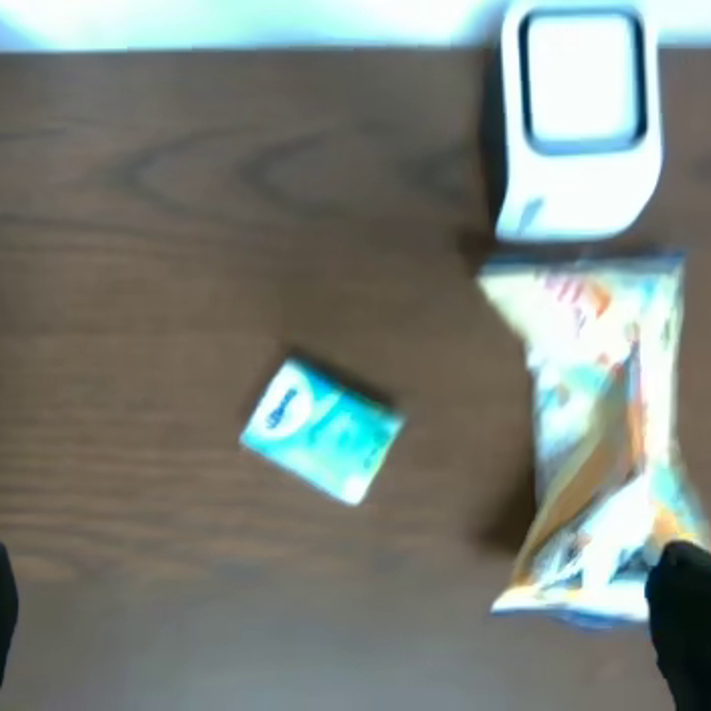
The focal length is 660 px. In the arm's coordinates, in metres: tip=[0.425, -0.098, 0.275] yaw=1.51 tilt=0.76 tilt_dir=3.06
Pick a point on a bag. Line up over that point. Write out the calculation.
Bag: at (602, 439)
Spot straight below the gripper: (315, 562)
Error right in the image ~ 0.143 m
Error up in the image ~ 0.060 m
Image right, in the arm's axes = (cos(yaw), sin(yaw)) = (cos(1.51), sin(1.51)) = (0.061, 0.998)
Image up, in the arm's axes = (-sin(yaw), cos(yaw)) = (-0.998, 0.061)
Move = error right * image right + error up * image up = 0.143 * (0.061, 0.998) + 0.060 * (-0.998, 0.061) = (-0.051, 0.146) m
New position = tip + move = (0.425, -0.098) + (-0.051, 0.146) = (0.374, 0.048) m
Length of the move = sqrt((-0.051)**2 + 0.146**2) = 0.155 m
Lined up already (within 0.02 m)? 0.155 >= 0.02, so no
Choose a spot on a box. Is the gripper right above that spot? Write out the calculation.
Box: at (320, 429)
Spot straight below the gripper: (315, 562)
Error right in the image ~ 0.001 m
Error up in the image ~ 0.068 m
Image right, in the arm's axes = (cos(yaw), sin(yaw)) = (cos(1.51), sin(1.51)) = (0.061, 0.998)
Image up, in the arm's axes = (-sin(yaw), cos(yaw)) = (-0.998, 0.061)
Move = error right * image right + error up * image up = 0.001 * (0.061, 0.998) + 0.068 * (-0.998, 0.061) = (-0.068, 0.005) m
New position = tip + move = (0.425, -0.098) + (-0.068, 0.005) = (0.357, -0.093) m
Length of the move = sqrt((-0.068)**2 + 0.005**2) = 0.068 m
Lined up (within 0.02 m)? 0.068 >= 0.02, so no
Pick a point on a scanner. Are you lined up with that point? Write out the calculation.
Scanner: at (578, 116)
Spot straight below the gripper: (315, 562)
Error right in the image ~ 0.142 m
Error up in the image ~ 0.235 m
Image right, in the arm's axes = (cos(yaw), sin(yaw)) = (cos(1.51), sin(1.51)) = (0.061, 0.998)
Image up, in the arm's axes = (-sin(yaw), cos(yaw)) = (-0.998, 0.061)
Move = error right * image right + error up * image up = 0.142 * (0.061, 0.998) + 0.235 * (-0.998, 0.061) = (-0.226, 0.156) m
New position = tip + move = (0.425, -0.098) + (-0.226, 0.156) = (0.199, 0.058) m
Length of the move = sqrt((-0.226)**2 + 0.156**2) = 0.275 m
Lined up (within 0.02 m)? 0.275 >= 0.02, so no
